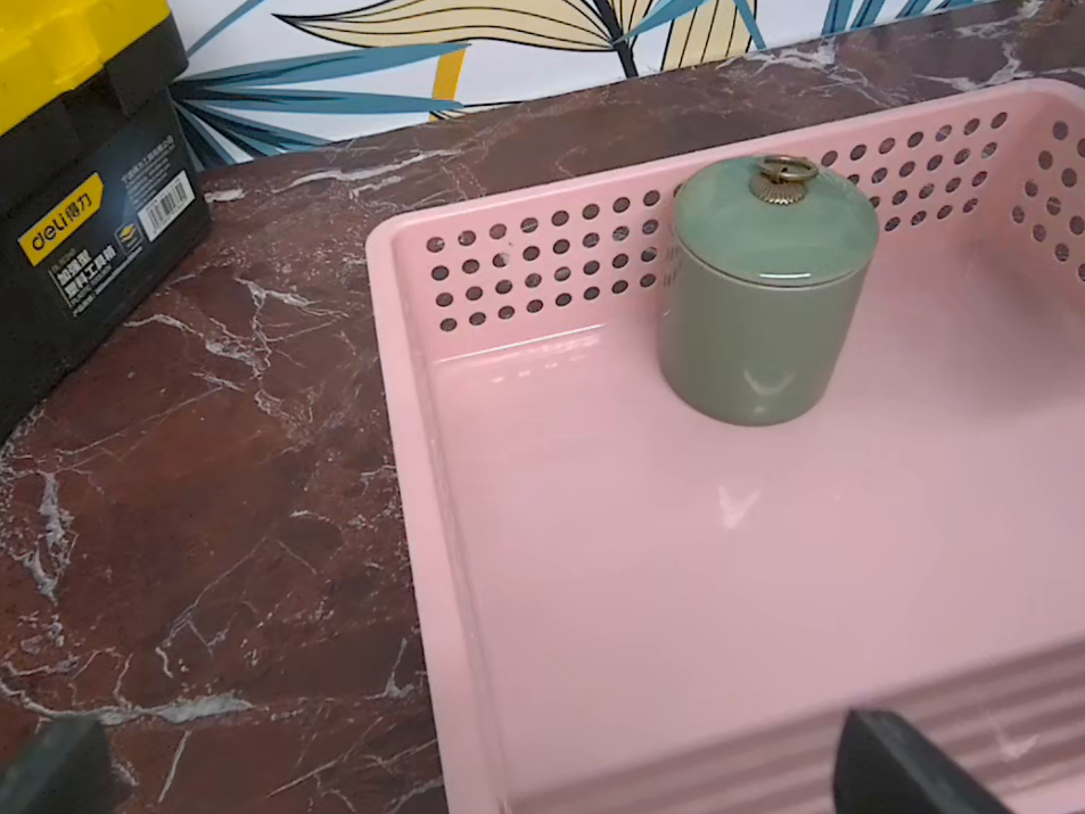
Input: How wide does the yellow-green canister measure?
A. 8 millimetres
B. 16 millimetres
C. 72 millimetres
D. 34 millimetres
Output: C
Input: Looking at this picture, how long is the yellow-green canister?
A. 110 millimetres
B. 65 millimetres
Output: A
